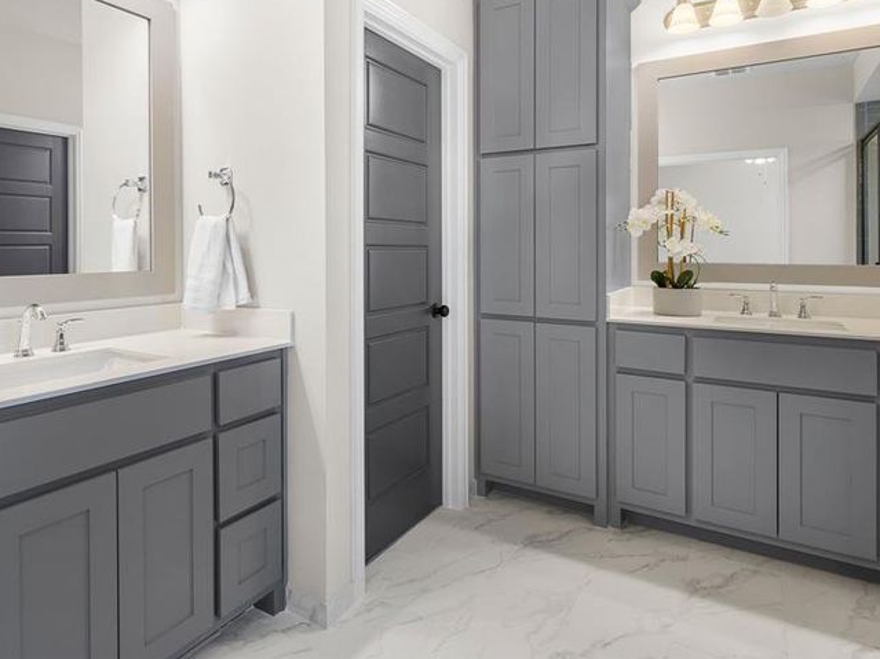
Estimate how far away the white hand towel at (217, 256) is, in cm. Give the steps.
Edge pixels: (216, 215), (216, 310)
True size ≈ 32.8 cm
Size in the image = 310 - 215 = 95 px
Focal length ≈ 600 px
Distance from the camera = focal length · true size / size in the image = 600 · 32.8 / 95 = 207.2 cm
